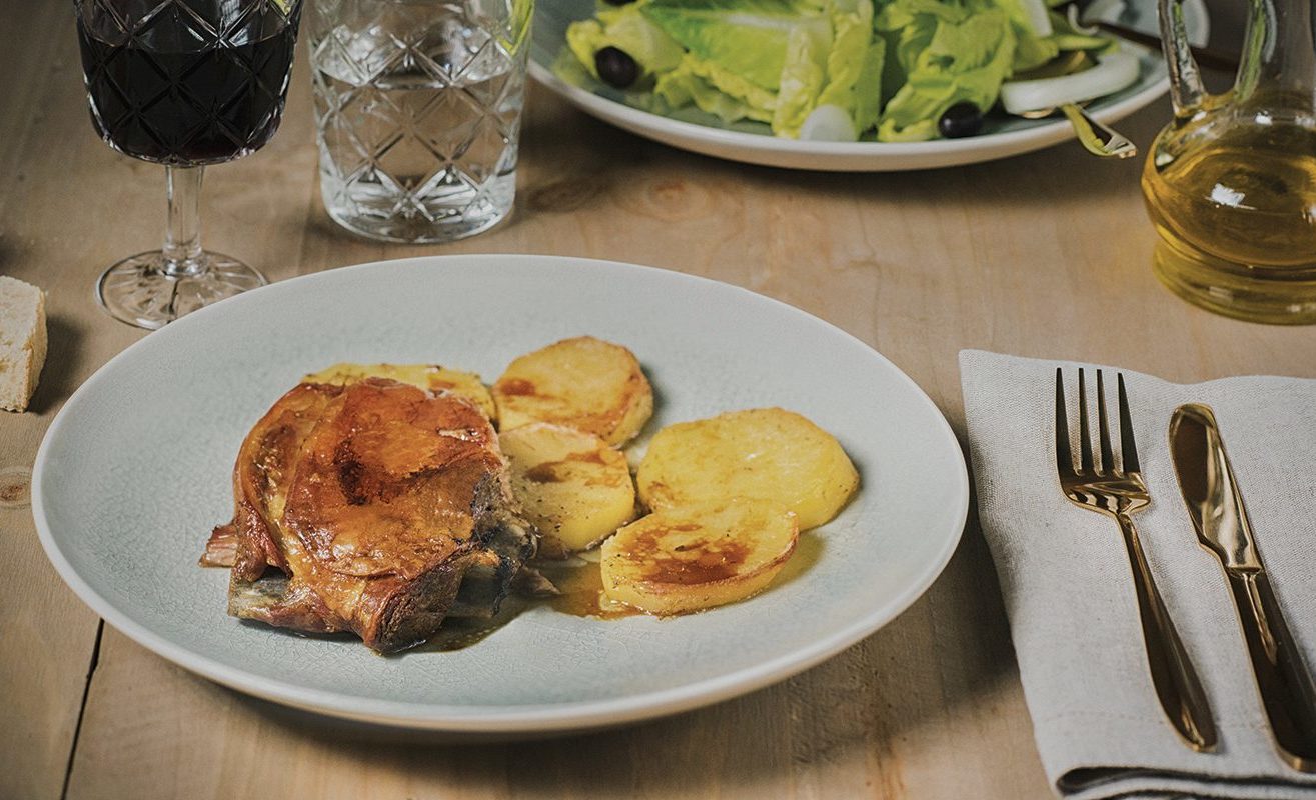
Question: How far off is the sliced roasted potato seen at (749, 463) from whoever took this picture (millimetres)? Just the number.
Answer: 724

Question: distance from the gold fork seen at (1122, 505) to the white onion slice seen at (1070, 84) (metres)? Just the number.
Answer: 0.298

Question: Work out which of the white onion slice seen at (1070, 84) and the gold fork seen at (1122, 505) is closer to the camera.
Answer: gold fork

